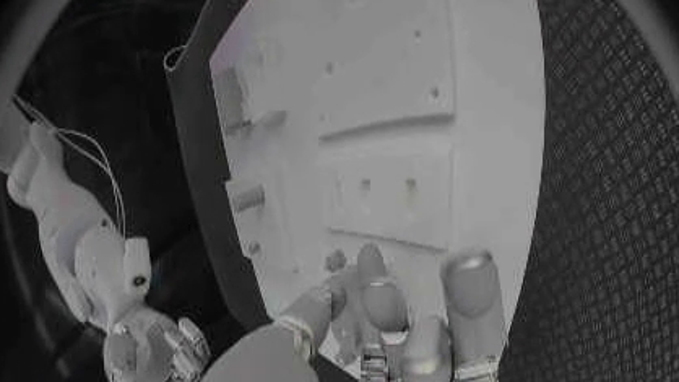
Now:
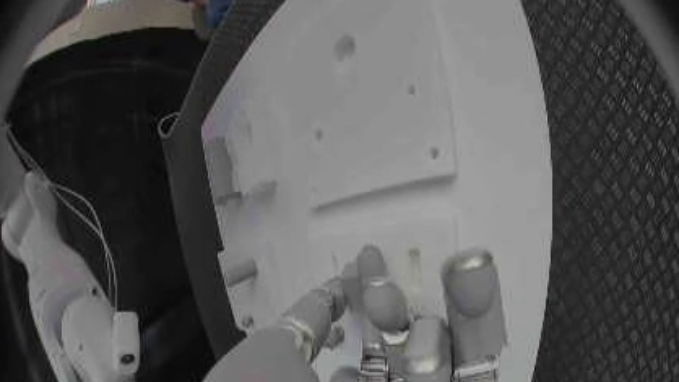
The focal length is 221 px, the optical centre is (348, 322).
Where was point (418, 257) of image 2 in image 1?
[415, 187]
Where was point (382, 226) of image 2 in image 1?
[384, 157]
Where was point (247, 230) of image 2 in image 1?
[256, 158]
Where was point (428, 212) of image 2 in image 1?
[427, 147]
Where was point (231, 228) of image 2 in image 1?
[239, 156]
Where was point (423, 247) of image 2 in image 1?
[420, 179]
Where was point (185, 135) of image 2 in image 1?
[192, 68]
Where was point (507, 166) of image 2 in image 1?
[504, 114]
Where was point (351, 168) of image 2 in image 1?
[358, 101]
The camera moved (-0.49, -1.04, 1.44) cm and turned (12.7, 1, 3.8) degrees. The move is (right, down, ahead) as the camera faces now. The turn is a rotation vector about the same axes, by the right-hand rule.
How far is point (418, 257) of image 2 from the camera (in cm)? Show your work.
In image 1: (415, 187)
Lens distortion: too large to triangulate
Estimated depth ≈ 12.3 cm
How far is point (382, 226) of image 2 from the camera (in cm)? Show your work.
In image 1: (384, 157)
Lens distortion: too large to triangulate
Estimated depth ≈ 13.1 cm
